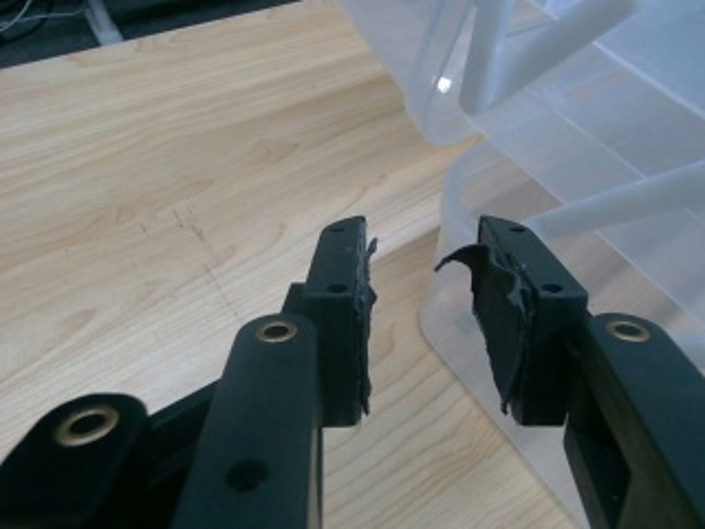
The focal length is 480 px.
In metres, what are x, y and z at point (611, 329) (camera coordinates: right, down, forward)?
(0.041, 0.010, 0.072)

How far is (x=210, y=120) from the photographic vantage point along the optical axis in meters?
0.362

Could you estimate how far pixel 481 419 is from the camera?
0.783 feet

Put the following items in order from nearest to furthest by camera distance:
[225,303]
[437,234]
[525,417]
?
[525,417] < [225,303] < [437,234]

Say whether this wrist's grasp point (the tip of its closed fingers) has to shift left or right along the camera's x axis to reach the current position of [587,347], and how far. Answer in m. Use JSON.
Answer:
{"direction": "right", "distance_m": 0.019}

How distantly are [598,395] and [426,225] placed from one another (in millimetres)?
250

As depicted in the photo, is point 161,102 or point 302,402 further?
point 161,102

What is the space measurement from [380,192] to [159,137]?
0.530ft

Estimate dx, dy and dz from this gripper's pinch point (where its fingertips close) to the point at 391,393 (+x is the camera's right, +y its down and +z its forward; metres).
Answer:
(0.002, 0.059, 0.133)

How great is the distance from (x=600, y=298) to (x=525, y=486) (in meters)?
0.126

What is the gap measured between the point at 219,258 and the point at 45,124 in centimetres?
17.6

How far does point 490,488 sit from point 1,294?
273 mm

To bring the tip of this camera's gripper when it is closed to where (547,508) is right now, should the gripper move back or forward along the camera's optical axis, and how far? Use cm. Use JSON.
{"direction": "forward", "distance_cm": 10.3}

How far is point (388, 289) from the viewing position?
28.2cm

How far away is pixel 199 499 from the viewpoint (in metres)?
0.051

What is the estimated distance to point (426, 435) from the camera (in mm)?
233

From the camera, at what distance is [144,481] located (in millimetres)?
64

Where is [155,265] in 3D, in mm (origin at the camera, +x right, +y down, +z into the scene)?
(-113, 1, 285)

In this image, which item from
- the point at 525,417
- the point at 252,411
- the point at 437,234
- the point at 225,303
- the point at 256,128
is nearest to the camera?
the point at 252,411

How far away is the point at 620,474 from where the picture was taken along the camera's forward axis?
0.218 feet

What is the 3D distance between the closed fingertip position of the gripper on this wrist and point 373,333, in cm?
15.6

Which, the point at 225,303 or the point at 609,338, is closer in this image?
the point at 609,338

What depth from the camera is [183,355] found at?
0.253m

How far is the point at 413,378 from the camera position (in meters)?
0.250

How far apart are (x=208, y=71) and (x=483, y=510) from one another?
371 mm

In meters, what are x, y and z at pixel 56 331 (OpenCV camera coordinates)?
(-0.153, 0.035, 0.258)

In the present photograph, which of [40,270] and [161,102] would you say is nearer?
[40,270]
